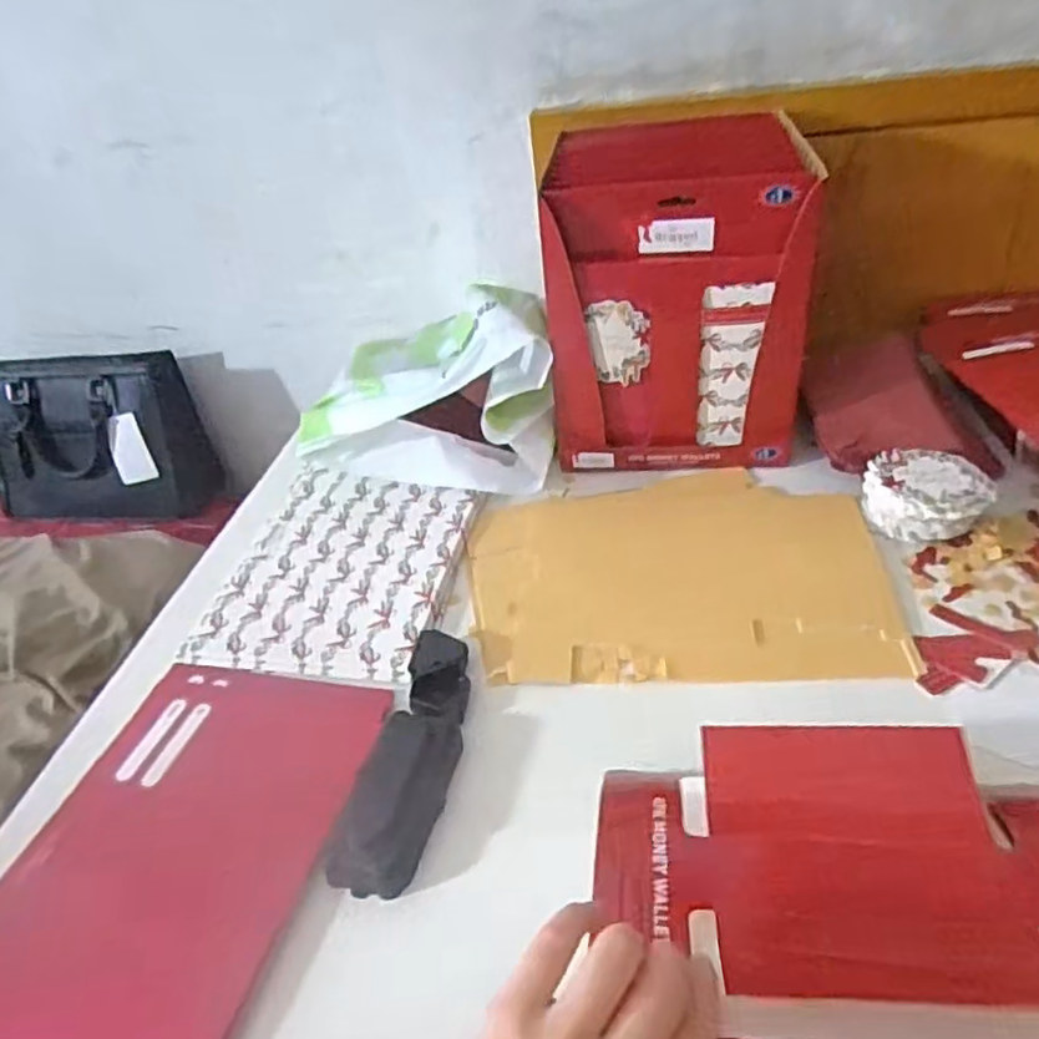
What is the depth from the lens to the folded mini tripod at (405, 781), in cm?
47.8
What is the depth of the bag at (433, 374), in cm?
74.8
